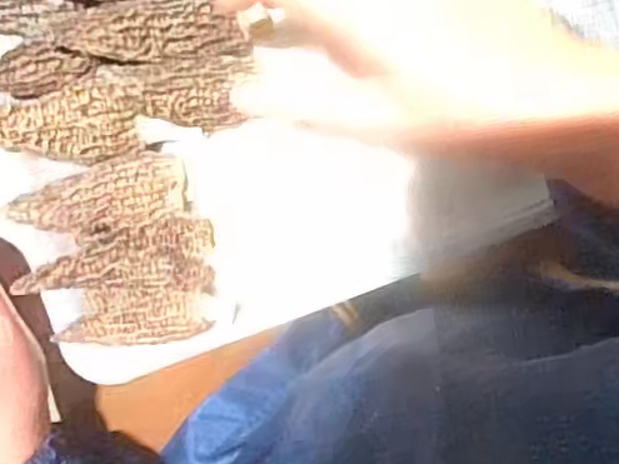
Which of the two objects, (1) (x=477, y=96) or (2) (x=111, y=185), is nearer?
(1) (x=477, y=96)

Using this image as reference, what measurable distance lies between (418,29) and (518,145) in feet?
0.187

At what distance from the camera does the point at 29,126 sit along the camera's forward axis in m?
0.318

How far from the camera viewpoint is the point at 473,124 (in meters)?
0.250

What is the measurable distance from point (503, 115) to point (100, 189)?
0.183 meters

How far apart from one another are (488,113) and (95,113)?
0.574ft

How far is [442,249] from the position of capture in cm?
34.8

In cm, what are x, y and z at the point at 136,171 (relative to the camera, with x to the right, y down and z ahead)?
(-7.7, -2.9, 32.6)

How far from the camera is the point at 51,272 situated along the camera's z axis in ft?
1.021

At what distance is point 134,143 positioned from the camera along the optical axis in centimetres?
33.0

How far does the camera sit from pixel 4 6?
319 mm

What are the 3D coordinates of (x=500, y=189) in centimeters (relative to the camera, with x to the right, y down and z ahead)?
(9.6, -2.2, 33.8)

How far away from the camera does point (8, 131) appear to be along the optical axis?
0.316m

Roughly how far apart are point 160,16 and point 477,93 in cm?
14.3

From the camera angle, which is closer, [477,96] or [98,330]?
[477,96]

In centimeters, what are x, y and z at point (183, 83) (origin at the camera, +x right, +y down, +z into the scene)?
(-5.4, -6.6, 30.6)

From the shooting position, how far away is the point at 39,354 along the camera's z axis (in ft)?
1.128

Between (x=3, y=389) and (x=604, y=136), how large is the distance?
10.79 inches

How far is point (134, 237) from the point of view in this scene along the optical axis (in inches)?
12.55

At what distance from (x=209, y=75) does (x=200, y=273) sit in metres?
0.092
